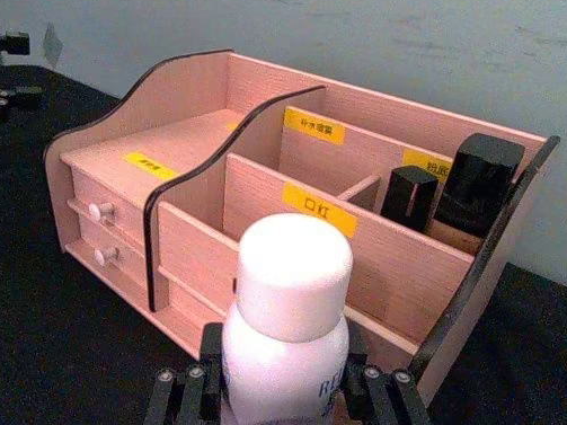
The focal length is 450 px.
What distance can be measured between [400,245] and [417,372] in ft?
0.237

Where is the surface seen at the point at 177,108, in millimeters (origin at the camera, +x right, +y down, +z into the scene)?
(-94, -92, 386)

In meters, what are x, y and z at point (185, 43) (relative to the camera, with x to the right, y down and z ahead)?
(-0.130, -0.223, 0.572)

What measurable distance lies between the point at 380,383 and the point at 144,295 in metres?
0.213

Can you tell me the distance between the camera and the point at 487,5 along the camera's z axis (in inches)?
13.94

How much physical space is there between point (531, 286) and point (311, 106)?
0.235 metres

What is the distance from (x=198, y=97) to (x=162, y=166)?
0.114 meters

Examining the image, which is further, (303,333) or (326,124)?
(326,124)

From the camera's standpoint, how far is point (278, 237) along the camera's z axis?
5.08 inches

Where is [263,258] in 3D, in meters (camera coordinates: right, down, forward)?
(-0.006, 0.013, 0.122)

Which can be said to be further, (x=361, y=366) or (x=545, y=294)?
(x=545, y=294)

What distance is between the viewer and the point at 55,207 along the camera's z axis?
32.5 centimetres

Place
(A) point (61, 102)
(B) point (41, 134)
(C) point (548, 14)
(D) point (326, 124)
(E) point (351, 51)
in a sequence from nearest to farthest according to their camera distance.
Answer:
1. (D) point (326, 124)
2. (C) point (548, 14)
3. (E) point (351, 51)
4. (B) point (41, 134)
5. (A) point (61, 102)

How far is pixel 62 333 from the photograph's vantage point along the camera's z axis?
0.928 ft

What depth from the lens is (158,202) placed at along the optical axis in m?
0.257

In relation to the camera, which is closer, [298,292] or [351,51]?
[298,292]

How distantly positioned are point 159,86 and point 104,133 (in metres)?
0.062

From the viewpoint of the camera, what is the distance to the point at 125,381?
10.17 inches

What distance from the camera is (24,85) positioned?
2.327 ft

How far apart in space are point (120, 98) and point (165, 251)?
20.43 inches

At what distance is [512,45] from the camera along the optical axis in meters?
0.355

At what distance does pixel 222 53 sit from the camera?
15.85 inches

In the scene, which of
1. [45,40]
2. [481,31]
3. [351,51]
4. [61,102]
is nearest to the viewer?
[481,31]
